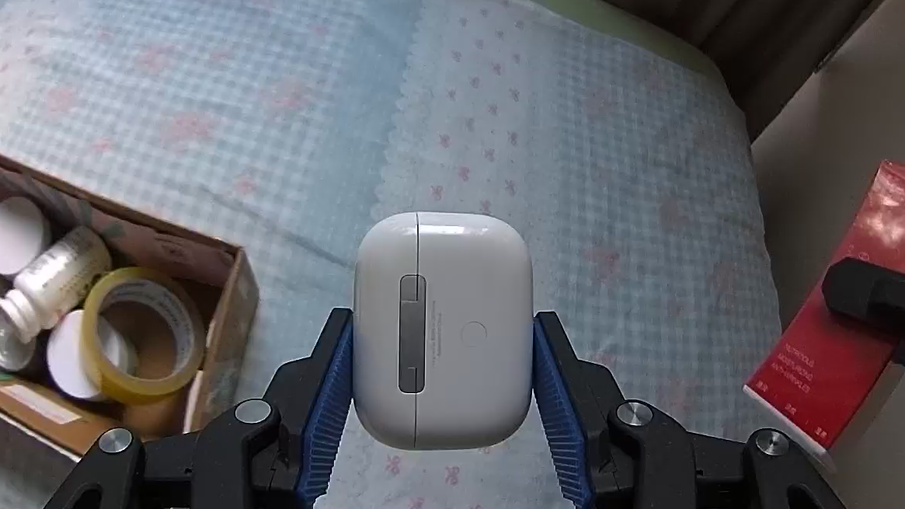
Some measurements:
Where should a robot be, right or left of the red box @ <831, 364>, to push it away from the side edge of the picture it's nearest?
right

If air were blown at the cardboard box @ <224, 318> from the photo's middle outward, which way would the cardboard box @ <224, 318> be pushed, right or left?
left

